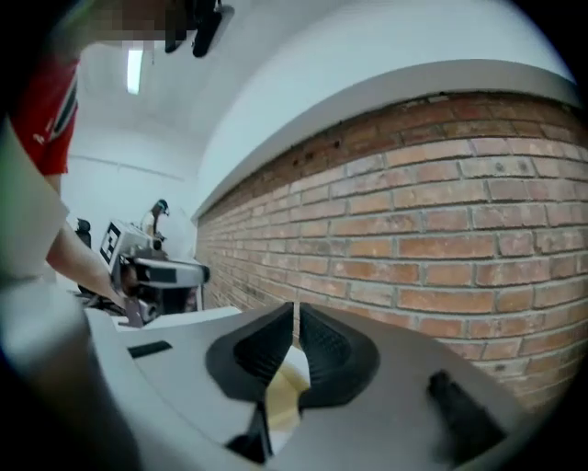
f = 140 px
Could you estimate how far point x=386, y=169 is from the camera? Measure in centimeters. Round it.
The camera is 32 cm from point x=386, y=169.

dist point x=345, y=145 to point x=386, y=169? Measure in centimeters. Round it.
That's roughly 17 cm.

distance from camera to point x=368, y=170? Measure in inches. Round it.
Close to 14 in.

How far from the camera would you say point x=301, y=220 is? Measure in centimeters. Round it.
Maybe 51 cm.

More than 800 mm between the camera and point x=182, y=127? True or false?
True

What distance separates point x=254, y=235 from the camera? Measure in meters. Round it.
About 0.73 m.

